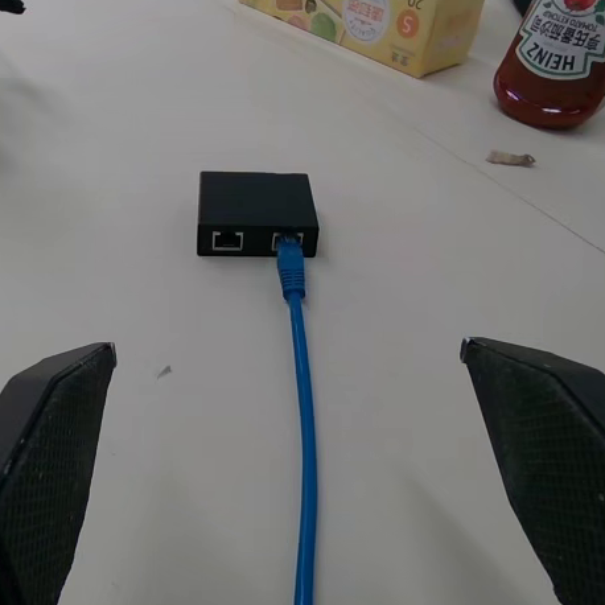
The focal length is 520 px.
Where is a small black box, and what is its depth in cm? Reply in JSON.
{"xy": [249, 208], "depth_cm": 23.9}
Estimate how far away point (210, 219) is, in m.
0.231
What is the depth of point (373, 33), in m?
0.396
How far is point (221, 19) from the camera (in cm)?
47.0
